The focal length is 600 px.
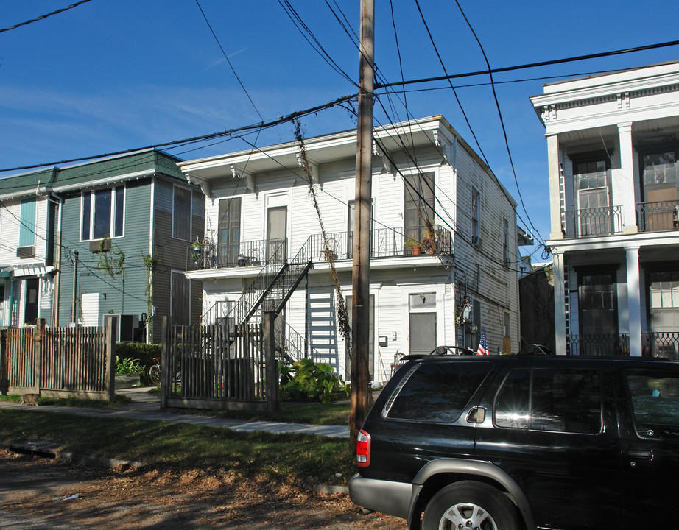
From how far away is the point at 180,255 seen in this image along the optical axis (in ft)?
78.5

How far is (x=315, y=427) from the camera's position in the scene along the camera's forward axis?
413 inches

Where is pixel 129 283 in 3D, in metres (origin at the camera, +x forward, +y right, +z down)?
(23.00, -8.04, 0.72)

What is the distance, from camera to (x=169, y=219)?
23422 mm

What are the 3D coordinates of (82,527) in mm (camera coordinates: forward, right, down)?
(5859, -2515, 2565)

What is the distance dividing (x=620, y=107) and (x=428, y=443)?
13.1 metres

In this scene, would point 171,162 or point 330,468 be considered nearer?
point 330,468

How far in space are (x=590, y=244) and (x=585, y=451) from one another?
11.9 m

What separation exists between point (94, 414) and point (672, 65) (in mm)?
15174

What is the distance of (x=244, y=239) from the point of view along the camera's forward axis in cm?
2105

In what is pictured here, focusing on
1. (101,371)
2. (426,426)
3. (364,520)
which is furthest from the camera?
(101,371)

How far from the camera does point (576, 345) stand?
15852 millimetres

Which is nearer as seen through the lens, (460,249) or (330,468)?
(330,468)

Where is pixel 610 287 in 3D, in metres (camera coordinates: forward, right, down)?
(16.09, 7.26, 0.60)

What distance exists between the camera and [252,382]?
12.0 meters

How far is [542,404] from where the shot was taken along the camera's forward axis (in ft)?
14.9

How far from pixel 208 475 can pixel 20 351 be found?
390 inches

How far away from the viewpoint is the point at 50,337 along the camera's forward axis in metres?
14.8

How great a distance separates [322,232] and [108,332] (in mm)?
7518

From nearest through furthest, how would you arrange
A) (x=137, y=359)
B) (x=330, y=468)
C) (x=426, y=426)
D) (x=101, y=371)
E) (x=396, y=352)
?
(x=426, y=426), (x=330, y=468), (x=101, y=371), (x=396, y=352), (x=137, y=359)

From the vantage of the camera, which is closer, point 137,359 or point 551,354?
point 551,354

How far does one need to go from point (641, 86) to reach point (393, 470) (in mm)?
13293

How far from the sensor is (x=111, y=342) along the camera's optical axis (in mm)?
13602
